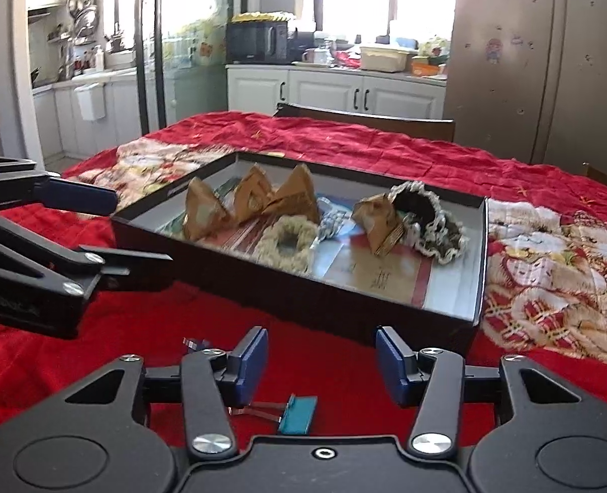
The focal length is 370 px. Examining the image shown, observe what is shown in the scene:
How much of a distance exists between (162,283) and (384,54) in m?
1.993

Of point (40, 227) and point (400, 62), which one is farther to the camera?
point (400, 62)

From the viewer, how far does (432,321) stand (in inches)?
8.42

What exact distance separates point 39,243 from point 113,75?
9.714 feet

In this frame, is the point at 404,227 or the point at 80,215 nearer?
the point at 404,227

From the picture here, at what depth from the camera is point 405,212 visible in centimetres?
34.6

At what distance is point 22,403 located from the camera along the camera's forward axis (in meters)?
0.181

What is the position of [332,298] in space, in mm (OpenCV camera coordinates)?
(19, 34, 241)

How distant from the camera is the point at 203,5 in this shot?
1955 millimetres

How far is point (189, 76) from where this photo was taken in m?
2.055

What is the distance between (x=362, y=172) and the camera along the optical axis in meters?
0.424

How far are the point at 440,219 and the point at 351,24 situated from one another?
2.305 metres

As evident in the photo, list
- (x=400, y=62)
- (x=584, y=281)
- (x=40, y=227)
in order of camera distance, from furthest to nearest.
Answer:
1. (x=400, y=62)
2. (x=40, y=227)
3. (x=584, y=281)

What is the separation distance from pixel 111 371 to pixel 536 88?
1.537 metres

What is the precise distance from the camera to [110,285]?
0.138 m

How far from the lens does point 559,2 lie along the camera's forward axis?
0.920m

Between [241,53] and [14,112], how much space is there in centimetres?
143.1

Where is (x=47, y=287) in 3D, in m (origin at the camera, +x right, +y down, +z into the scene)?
(-0.079, 0.013, 0.096)

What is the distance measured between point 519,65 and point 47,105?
12.711ft

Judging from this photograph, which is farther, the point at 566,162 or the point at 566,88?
the point at 566,162

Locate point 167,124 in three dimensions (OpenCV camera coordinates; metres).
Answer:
(-0.807, -0.714, 2.028)

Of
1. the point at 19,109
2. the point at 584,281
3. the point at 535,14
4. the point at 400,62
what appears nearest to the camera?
the point at 584,281

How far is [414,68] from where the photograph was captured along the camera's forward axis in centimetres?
178.9
